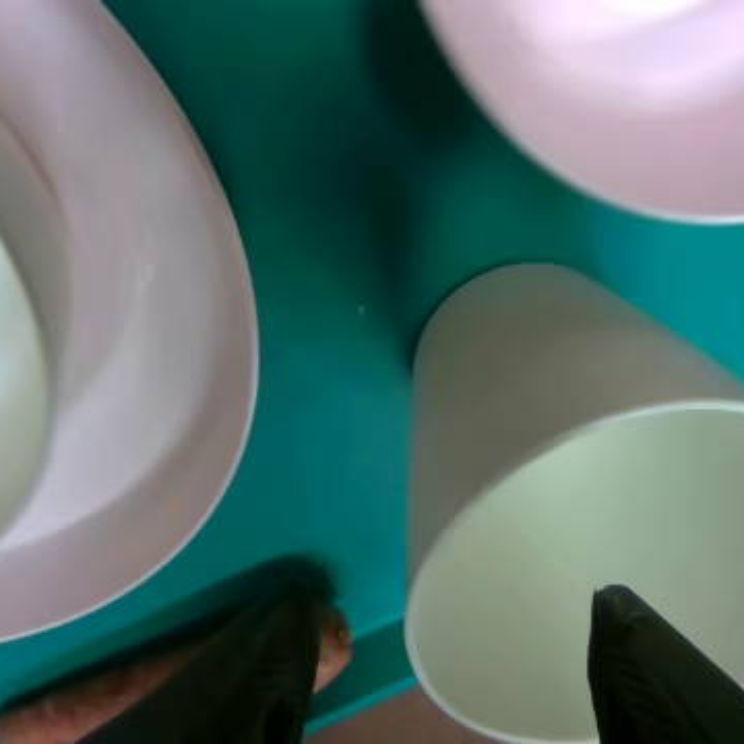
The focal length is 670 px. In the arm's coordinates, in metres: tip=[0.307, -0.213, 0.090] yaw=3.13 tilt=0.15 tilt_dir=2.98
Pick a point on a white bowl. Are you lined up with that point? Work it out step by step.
White bowl: at (718, 133)
Where the gripper would land: (439, 553)
Gap right in the image ≈ 0.064 m
Gap up in the image ≈ 0.056 m
Image right, in the arm's axes = (cos(yaw), sin(yaw)) = (cos(3.13), sin(3.13)) = (-1.000, 0.012)
Image up, in the arm's axes = (-sin(yaw), cos(yaw)) = (-0.012, -1.000)
Move = gap right · image right + gap up · image up = 0.064 · (-1.000, 0.012) + 0.056 · (-0.012, -1.000) = (-0.065, -0.055) m
Target = tip + move = (0.307, -0.213) + (-0.065, -0.055) = (0.242, -0.268) m
Length of the move = √((-0.065)² + (-0.055)²) = 0.085 m
Lined up (within 0.02 m)? 0.085 ≥ 0.02, so no
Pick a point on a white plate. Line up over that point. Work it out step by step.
White plate: at (21, 75)
Where the gripper would land: (439, 553)
Gap right in the image ≈ -0.072 m
Gap up in the image ≈ 0.065 m
Image right, in the arm's axes = (cos(yaw), sin(yaw)) = (cos(3.13), sin(3.13)) = (-1.000, 0.012)
Image up, in the arm's axes = (-sin(yaw), cos(yaw)) = (-0.012, -1.000)
Move = gap right · image right + gap up · image up = -0.072 · (-1.000, 0.012) + 0.065 · (-0.012, -1.000) = (0.071, -0.066) m
Target = tip + move = (0.307, -0.213) + (0.071, -0.066) = (0.378, -0.279) m
Length of the move = √(0.071² + (-0.066)²) = 0.097 m
Lined up already (within 0.02 m)? 0.097 ≥ 0.02, so no
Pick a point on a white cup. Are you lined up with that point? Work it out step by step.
White cup: at (540, 391)
Where the gripper would land: (439, 553)
Gap right in the image ≈ 0.019 m
Gap up in the image ≈ 0.021 m
Image right, in the arm's axes = (cos(yaw), sin(yaw)) = (cos(3.13), sin(3.13)) = (-1.000, 0.012)
Image up, in the arm's axes = (-sin(yaw), cos(yaw)) = (-0.012, -1.000)
Move = gap right · image right + gap up · image up = 0.019 · (-1.000, 0.012) + 0.021 · (-0.012, -1.000) = (-0.019, -0.021) m
Target = tip + move = (0.307, -0.213) + (-0.019, -0.021) = (0.288, -0.234) m
Length of the move = √((-0.019)² + (-0.021)²) = 0.028 m
Lined up (within 0.02 m)? 0.028 ≥ 0.02, so no
